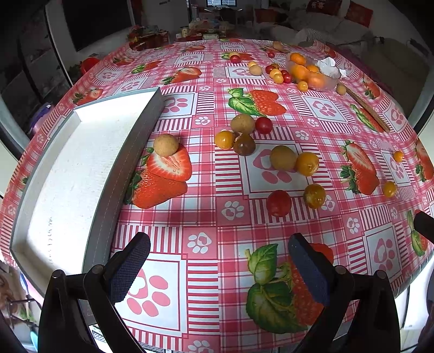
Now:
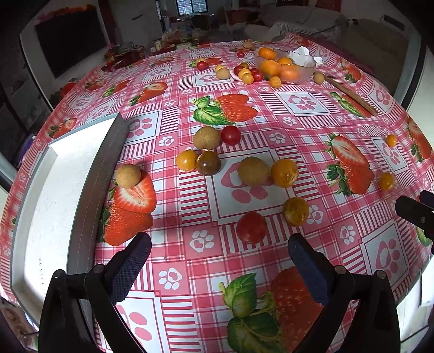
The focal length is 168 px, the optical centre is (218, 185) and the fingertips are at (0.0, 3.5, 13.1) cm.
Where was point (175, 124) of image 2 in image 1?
[210, 108]
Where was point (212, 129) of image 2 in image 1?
[249, 117]
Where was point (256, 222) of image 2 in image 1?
[283, 198]
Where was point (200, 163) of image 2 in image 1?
[238, 144]
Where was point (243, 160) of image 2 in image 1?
[275, 147]
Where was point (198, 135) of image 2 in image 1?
[237, 119]
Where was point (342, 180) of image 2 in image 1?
[353, 180]
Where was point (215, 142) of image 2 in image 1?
[250, 129]
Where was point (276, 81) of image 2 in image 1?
[304, 85]
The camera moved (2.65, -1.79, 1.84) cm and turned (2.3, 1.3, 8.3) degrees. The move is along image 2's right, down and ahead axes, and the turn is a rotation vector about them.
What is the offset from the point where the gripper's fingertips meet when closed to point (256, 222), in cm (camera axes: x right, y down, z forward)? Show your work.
Same point in image 1: (283, 198)
Lens distortion: small
Corrected for the turn = (283, 198) rotated by (-2.3, -1.3, -8.3) degrees = (281, 195)
Shift in y = 195 - 222 = -27 px
Pixels from centre = 195 - 185 = 10 px
Depth = (focal length * move down - pixels from centre * move ahead) / shift = (168 * (-1.79) - 10 * 1.84) / (-27) = (-300.72 - 18.4) / (-27) = -319.12 / (-27) = 11.8 cm
Right of the camera = (x - centre x) * depth / focal length = (256 - 218) * 11.8 / 168 = 2.7 cm
Down from the camera = (y - centre y) * depth / focal length = (222 - 185) * 11.8 / 168 = 2.6 cm
From the fingertips = (right, down, depth) - fingertips = (2.7, 2.6, 11.8) - (0.0, 3.5, 13.1) = (2.7, -0.9, -1.3) cm
Would the fingertips close on that exact spot? maybe
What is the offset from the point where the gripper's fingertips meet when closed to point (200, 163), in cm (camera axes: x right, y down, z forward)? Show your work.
Same point in image 1: (238, 144)
Lens distortion: small
Corrected for the turn = (238, 144) rotated by (-2.3, -1.3, -8.3) degrees = (228, 149)
Shift in x = 228 - 200 = 28 px
Pixels from centre = 228 - 218 = 10 px
Depth = (focal length * move right - pixels from centre * move ahead) / shift = (168 * 2.65 - 10 * 1.84) / 28 = (445.2 - 18.4) / 28 = 426.8 / 28 = 15.2 cm
Right of the camera = (x - centre x) * depth / focal length = (200 - 218) * 15.2 / 168 = -1.6 cm
Down from the camera = (y - centre y) * depth / focal length = (163 - 185) * 15.2 / 168 = -2.0 cm
From the fingertips = (right, down, depth) - fingertips = (-1.6, -2.0, 15.2) - (0.0, 3.5, 13.1) = (-1.6, -5.5, 2.1) cm
Would the fingertips close on that exact spot? no
